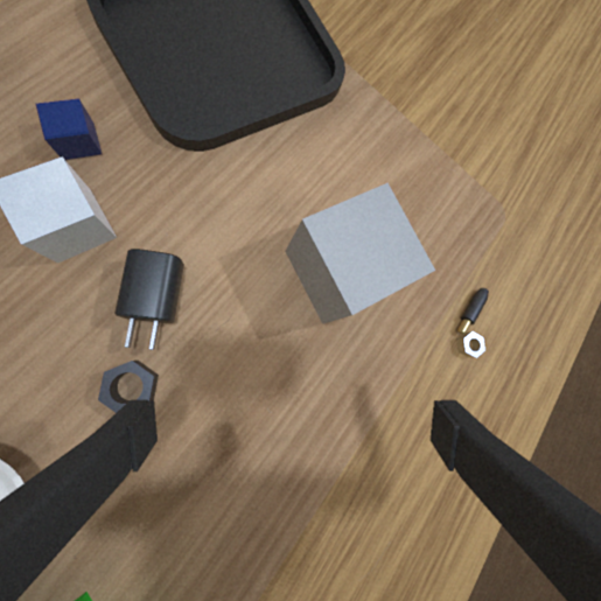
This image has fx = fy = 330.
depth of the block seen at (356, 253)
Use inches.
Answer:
6.8
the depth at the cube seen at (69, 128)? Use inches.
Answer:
7.3
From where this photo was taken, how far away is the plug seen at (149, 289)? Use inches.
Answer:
7.0
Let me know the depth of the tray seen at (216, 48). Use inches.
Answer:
9.2
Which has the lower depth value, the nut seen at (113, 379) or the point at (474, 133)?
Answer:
nut seen at (113, 379)
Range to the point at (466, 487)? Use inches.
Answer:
8.9
